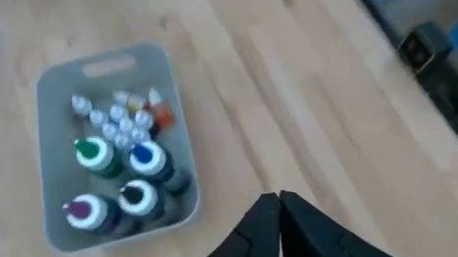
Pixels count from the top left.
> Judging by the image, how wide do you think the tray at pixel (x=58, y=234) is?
around 14.9 cm
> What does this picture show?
A grey plastic bin of small bottles with colored tips sits on a light wooden surface, with a dark gripper at the bottom edge and some dark equipment at the upper right.
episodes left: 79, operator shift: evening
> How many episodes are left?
There are 79 episodes left.
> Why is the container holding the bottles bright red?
The container isn't red; it is grey.
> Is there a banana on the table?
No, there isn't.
